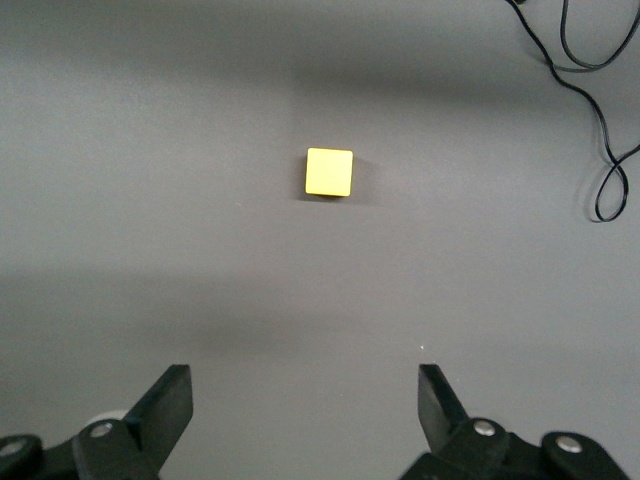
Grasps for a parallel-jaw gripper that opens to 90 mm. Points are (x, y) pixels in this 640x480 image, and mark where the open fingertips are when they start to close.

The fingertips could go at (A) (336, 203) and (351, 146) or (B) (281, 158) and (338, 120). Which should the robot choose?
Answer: A

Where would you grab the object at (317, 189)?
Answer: [[299, 172], [358, 174]]

